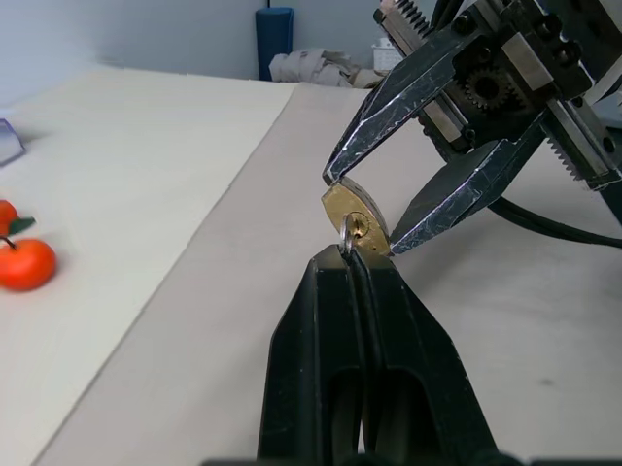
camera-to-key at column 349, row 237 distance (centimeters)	10.1
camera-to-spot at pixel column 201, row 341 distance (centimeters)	25.0
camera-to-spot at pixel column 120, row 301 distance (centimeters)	27.3
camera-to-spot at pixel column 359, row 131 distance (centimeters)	10.9
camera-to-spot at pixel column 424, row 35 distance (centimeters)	13.3
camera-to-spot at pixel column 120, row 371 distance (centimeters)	23.2
